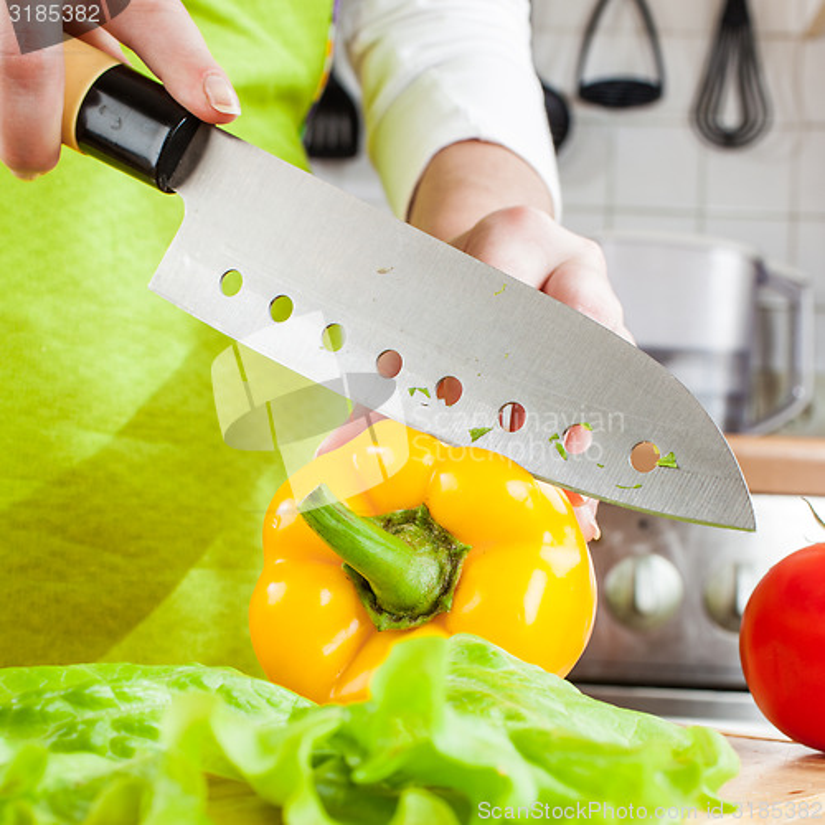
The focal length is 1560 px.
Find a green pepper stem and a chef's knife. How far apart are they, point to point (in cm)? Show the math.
Green pepper stem: pixel (390, 558), depth ≈ 39.3 cm
Chef's knife: pixel (400, 309), depth ≈ 40.0 cm
Difference in the image plane ≈ 6.3 cm
Depth difference = 40.0 - 39.3 = 0.7 cm
Distance = √(difference in the image plane² + depth difference²) = √(6.3² + 0.7²) = 6.3 cm
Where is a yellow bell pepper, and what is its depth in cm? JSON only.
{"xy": [414, 561], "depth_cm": 39.8}
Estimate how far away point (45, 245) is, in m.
0.493
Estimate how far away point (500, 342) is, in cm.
39.8
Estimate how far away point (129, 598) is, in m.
0.507
